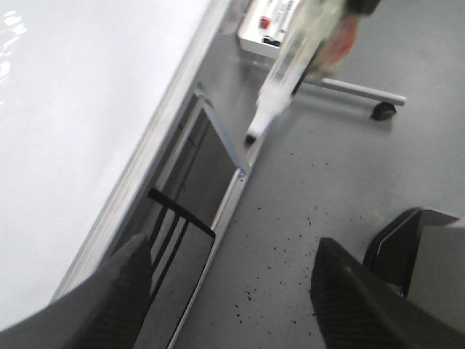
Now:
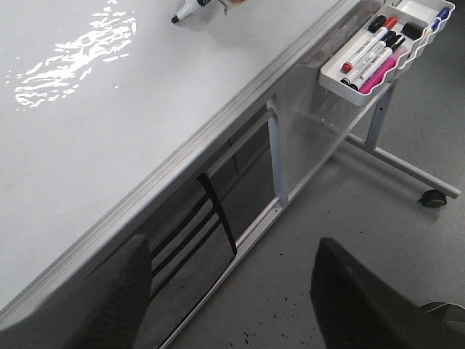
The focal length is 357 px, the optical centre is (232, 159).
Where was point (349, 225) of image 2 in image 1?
[313, 160]
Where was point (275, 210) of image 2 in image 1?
[240, 180]
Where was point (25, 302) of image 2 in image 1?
out of view
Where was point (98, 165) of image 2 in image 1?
[25, 248]
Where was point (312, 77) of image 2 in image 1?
[232, 42]
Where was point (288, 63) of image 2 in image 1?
[202, 55]
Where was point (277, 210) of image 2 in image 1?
[242, 179]
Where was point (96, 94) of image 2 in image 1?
out of view
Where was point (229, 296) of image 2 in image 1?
[223, 263]
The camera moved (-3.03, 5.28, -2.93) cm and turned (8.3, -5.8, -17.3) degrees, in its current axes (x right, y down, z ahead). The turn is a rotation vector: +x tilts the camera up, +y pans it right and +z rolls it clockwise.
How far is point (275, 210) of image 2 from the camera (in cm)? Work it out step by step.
In image 1: (240, 180)
Lens distortion: small
With the camera's turn undone = (240, 180) rotated by (-8.3, 5.8, 17.3) degrees = (262, 239)
Disparity in y = 239 − 210 = 29 px
Pixels from centre = 239 − 159 = 80 px
Depth = (focal length × move down − pixels from centre × move ahead) / disparity = (357 × 5.28 − 80 × (-2.93)) / 29 = (1884.96 − (-234.4)) / 29 = 2119.36 / 29 = 73.1 cm
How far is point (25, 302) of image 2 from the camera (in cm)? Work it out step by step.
In image 1: out of view, so can't triangulate
Depth by eye ≈ 27.6 cm
